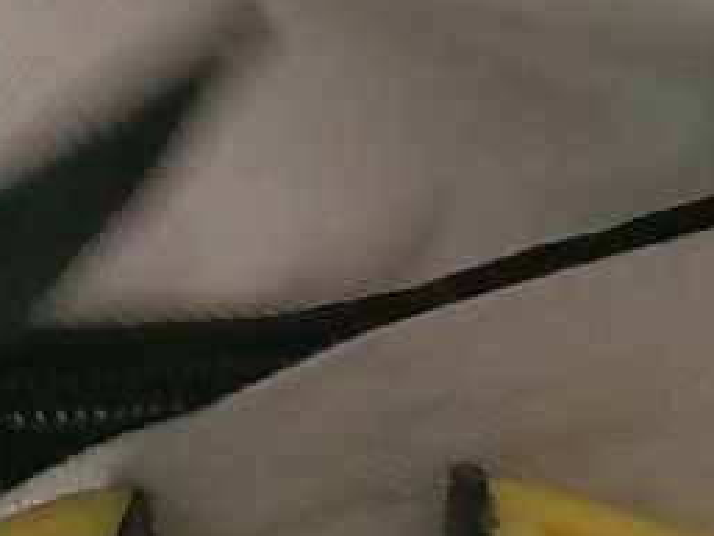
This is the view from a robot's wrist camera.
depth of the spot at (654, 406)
4.0 inches
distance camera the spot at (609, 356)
4.0 inches
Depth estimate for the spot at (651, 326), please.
4.0 inches
